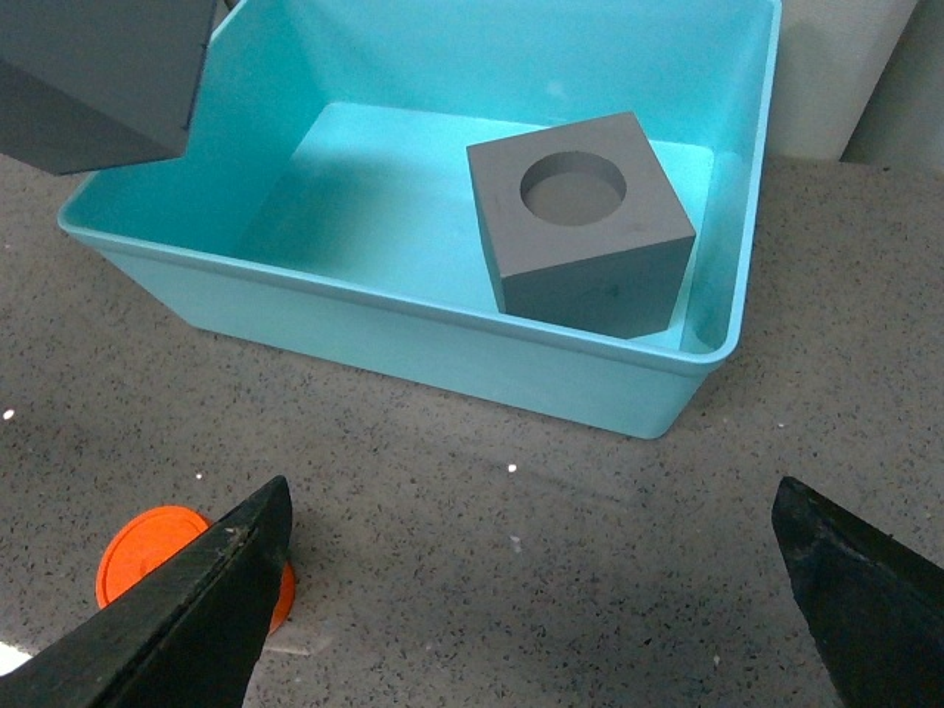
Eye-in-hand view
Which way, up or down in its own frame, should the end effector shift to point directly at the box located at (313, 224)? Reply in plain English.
To aim directly at the box located at (313, 224), the end effector must shift, in its own frame, down.
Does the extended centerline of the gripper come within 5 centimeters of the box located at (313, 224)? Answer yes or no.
No
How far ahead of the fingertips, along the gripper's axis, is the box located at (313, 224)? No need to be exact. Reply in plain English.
The box located at (313, 224) lies ahead of the gripper tips, along the gripper axis, by 32 centimeters.
